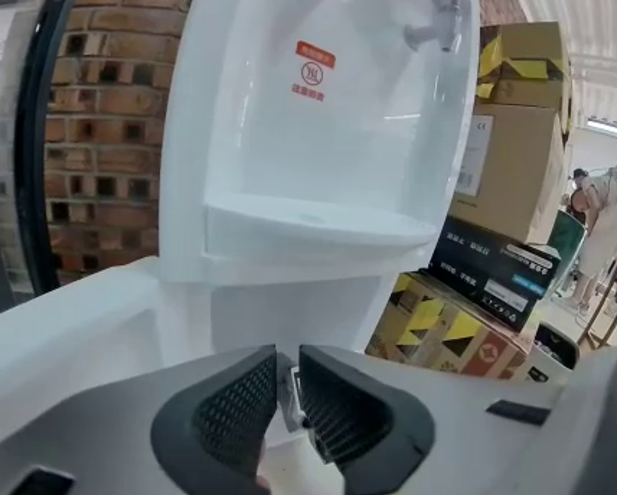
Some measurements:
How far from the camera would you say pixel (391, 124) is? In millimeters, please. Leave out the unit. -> 185
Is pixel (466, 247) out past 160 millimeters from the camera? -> yes
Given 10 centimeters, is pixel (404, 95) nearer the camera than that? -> no
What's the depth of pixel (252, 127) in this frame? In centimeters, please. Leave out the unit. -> 13.1
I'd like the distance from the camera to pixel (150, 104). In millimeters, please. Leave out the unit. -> 308
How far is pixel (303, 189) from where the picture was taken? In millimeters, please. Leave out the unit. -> 169
